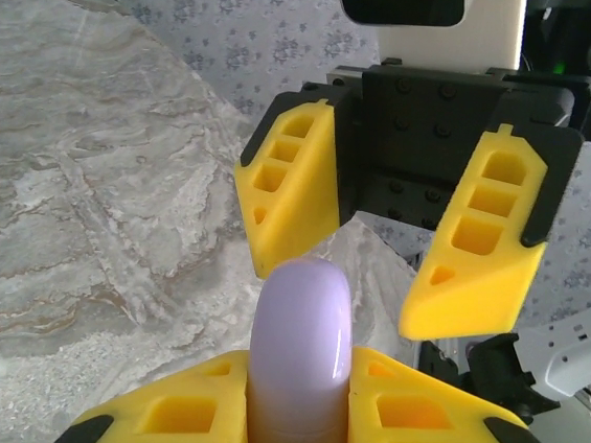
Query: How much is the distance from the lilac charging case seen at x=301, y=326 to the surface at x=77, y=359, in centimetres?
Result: 29.9 centimetres
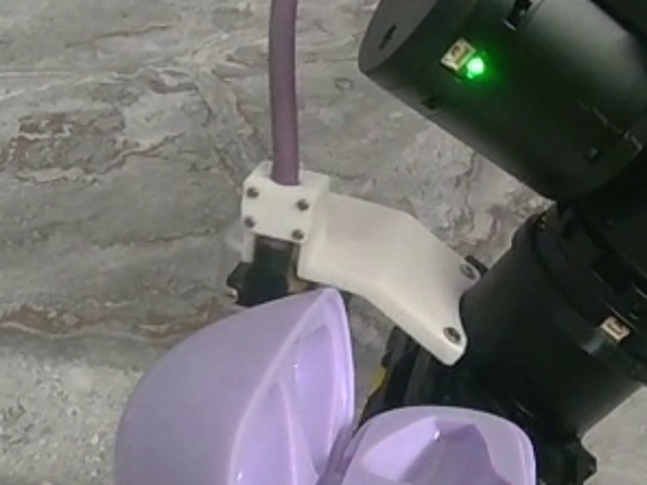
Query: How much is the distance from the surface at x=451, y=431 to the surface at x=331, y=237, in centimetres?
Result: 15.6 centimetres
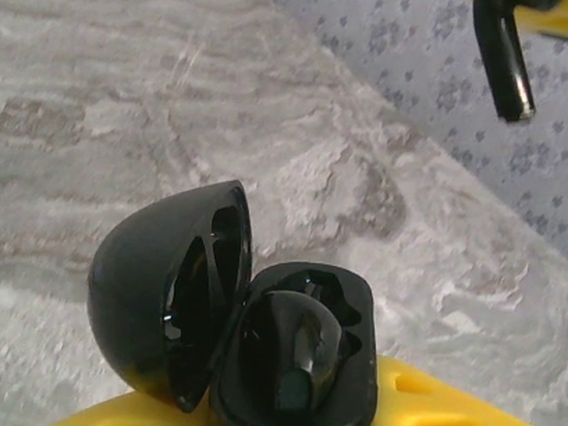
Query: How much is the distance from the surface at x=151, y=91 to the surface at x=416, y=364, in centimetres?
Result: 27.7 centimetres
